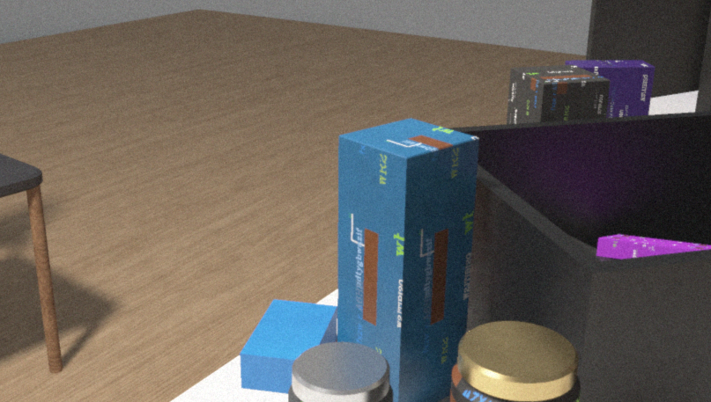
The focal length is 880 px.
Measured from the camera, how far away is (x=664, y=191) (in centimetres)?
84.2

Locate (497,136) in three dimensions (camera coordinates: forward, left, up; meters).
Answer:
(0.773, -0.125, 0.057)

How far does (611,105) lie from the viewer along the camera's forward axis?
1043 mm

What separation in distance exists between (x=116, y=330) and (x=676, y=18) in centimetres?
145.4

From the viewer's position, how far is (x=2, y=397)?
71.83 inches

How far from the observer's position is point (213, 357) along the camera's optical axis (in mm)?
1982

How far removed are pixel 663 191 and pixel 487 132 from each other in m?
0.202

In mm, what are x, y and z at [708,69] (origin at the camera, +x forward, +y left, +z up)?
(1270, -514, 191)

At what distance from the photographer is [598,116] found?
2.793 feet

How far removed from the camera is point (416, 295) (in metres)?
0.617

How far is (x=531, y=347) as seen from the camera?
489mm

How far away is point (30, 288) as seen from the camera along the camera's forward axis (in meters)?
2.297

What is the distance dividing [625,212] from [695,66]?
538mm

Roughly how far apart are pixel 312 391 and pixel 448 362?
7.23 inches

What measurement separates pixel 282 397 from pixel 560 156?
33.4 cm

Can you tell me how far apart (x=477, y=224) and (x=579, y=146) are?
0.648ft

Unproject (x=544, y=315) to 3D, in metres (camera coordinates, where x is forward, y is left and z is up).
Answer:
(0.558, -0.121, -0.073)

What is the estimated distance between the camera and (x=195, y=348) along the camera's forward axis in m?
2.017
